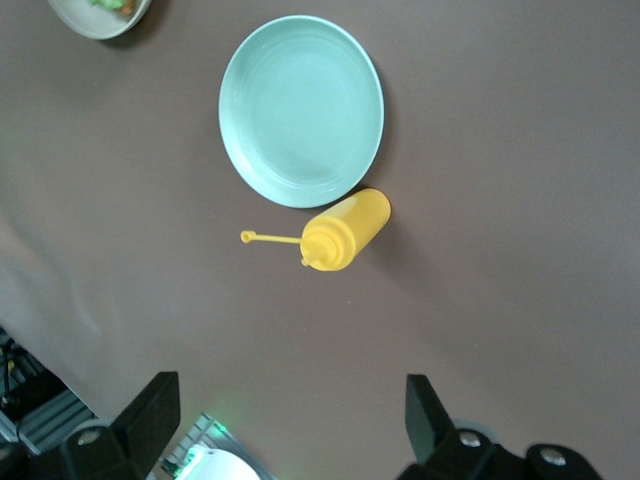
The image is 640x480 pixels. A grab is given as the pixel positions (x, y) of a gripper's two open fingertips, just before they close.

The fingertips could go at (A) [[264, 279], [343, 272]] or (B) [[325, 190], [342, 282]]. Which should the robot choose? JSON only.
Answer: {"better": "B", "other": "slips"}

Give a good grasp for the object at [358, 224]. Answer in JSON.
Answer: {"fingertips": [[311, 205], [361, 269]]}

